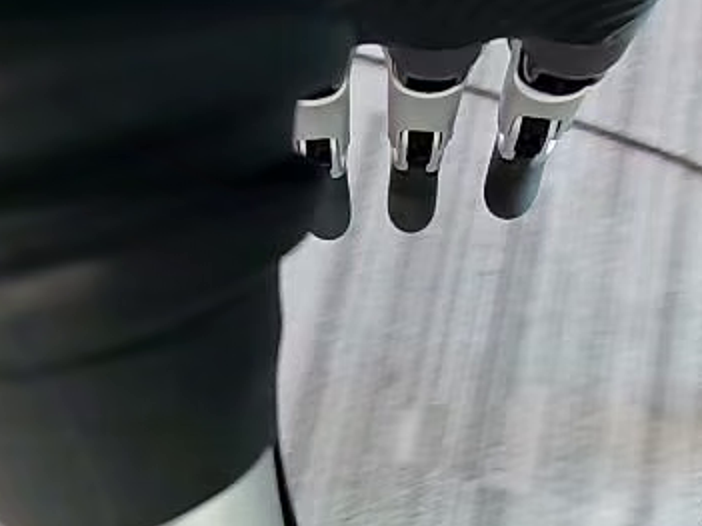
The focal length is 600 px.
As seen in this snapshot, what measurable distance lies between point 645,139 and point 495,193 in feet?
1.548

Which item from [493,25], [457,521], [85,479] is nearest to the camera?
[85,479]

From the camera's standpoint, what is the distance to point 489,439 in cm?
54.1

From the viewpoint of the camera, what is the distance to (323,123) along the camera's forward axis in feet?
0.461

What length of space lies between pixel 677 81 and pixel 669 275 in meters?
0.195

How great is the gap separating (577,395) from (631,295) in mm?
103

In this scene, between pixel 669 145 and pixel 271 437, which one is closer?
pixel 271 437

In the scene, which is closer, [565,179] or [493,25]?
[493,25]

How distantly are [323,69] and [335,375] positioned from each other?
21.38 inches

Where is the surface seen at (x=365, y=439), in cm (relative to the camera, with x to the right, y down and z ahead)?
(1.4, 16.7, 57.0)

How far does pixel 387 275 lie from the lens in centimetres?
60.6

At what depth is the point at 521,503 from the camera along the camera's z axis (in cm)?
52.1

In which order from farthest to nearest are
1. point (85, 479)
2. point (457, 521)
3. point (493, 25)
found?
1. point (457, 521)
2. point (493, 25)
3. point (85, 479)

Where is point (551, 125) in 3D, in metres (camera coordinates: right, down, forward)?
(0.050, -0.034, 0.150)

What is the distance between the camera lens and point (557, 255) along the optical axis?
567 mm

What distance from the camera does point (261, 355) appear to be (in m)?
0.068

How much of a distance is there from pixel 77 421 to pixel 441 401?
0.527m

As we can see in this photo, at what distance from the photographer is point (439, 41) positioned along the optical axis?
87 millimetres

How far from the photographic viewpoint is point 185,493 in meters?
0.063

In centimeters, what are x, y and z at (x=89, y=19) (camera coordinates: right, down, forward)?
(-2.0, -1.8, 4.6)

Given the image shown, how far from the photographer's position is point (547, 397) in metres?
0.538

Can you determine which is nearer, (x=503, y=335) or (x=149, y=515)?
(x=149, y=515)
